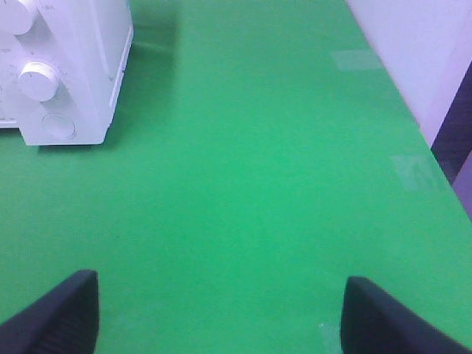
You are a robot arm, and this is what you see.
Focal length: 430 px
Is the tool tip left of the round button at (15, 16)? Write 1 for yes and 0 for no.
0
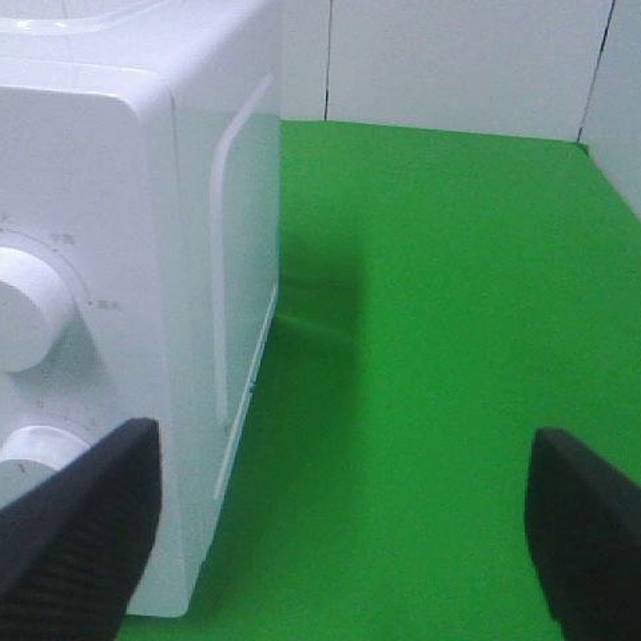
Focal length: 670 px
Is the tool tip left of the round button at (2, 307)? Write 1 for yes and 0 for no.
0
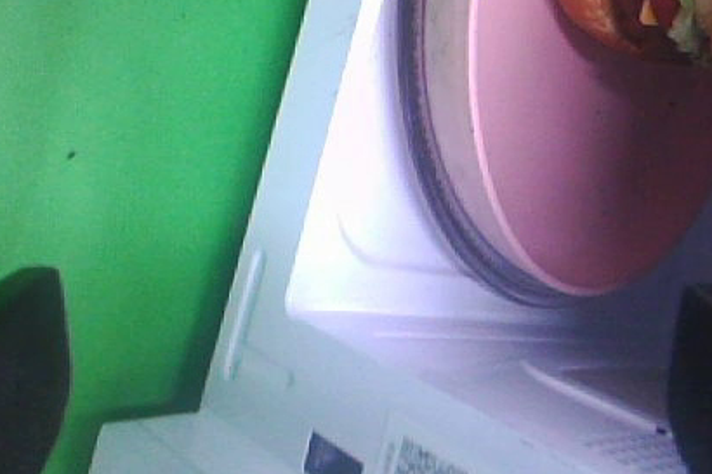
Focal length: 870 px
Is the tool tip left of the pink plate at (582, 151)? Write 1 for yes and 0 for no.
1
